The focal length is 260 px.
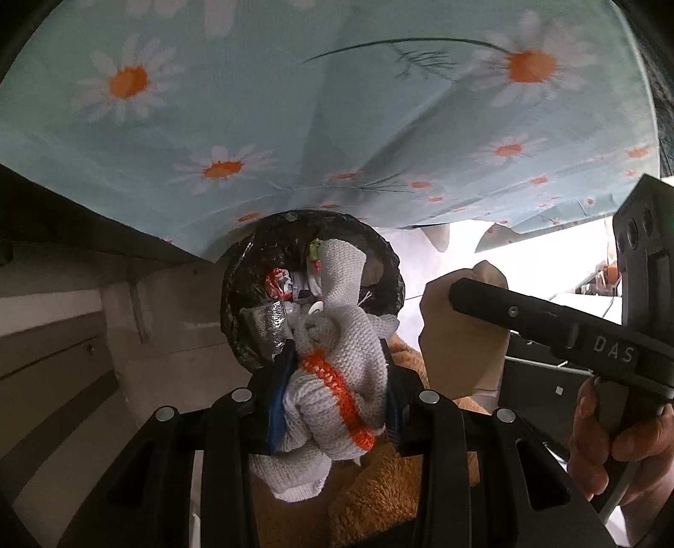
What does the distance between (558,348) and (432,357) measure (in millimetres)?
76

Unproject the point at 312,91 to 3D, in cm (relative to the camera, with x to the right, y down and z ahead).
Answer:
(-0.9, -6.4, 7.6)

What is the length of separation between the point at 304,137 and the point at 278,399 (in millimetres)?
114

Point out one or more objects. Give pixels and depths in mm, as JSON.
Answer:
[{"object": "coarse knitted cotton glove", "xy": [336, 363], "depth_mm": 88}]

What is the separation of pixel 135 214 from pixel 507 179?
0.312 meters

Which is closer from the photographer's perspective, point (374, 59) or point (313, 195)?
point (374, 59)

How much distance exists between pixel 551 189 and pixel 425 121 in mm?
283

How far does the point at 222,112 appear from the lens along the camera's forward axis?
7.4 centimetres

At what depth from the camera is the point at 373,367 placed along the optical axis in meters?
0.089

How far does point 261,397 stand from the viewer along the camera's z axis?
7.6cm

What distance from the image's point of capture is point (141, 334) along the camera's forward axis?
26.03 inches

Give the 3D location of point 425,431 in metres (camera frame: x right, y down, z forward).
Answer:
(0.026, 0.046, 0.064)

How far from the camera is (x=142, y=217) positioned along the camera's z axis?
134mm

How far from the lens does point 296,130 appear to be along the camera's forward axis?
0.105 m

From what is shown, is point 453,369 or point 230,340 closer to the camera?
point 453,369

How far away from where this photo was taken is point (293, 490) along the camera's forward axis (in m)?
0.082

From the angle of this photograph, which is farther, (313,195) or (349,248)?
(313,195)

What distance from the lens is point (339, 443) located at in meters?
0.079
